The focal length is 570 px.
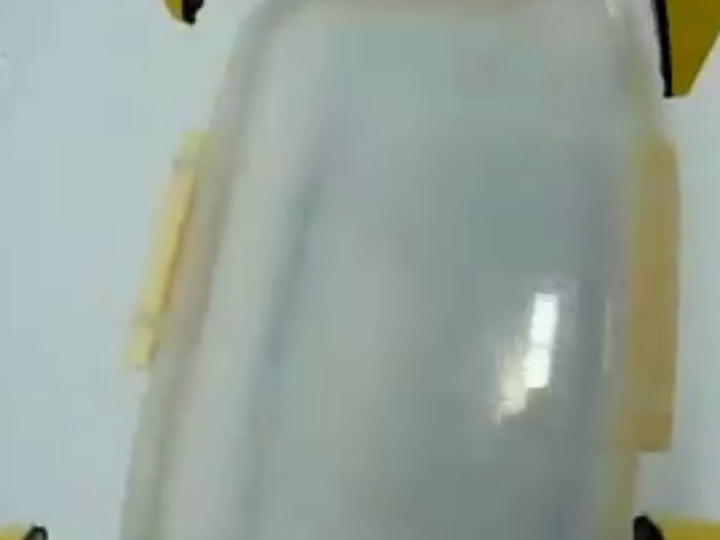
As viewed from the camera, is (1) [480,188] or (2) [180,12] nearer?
(2) [180,12]

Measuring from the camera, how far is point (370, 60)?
220 millimetres

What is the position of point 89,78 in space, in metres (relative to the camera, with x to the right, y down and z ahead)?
(-0.144, -0.103, 0.268)

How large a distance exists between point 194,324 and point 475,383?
105 millimetres

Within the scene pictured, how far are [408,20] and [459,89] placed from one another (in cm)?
4.3

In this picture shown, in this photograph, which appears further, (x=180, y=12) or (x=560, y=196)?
(x=560, y=196)

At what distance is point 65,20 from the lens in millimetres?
295

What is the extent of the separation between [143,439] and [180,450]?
0.018 meters

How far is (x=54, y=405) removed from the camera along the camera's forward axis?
21.7cm

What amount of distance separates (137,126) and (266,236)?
0.310 feet

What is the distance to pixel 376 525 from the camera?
16.9 centimetres

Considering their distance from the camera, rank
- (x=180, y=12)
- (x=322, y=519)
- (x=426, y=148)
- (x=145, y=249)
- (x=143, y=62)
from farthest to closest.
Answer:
(x=143, y=62)
(x=145, y=249)
(x=426, y=148)
(x=322, y=519)
(x=180, y=12)

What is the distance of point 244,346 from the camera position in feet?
0.655

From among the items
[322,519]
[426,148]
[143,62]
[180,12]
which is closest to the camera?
[180,12]

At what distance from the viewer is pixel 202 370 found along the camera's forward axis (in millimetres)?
201

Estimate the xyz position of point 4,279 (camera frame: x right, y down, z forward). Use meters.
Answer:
(-0.179, 0.005, 0.246)

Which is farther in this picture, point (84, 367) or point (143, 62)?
point (143, 62)

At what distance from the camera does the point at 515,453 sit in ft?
0.539

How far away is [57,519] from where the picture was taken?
0.201m

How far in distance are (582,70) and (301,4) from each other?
5.06 inches

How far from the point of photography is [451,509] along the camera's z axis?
16.5 cm

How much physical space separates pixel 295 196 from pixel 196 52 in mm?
101

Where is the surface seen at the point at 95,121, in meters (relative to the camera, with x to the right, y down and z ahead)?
(-0.132, -0.074, 0.256)
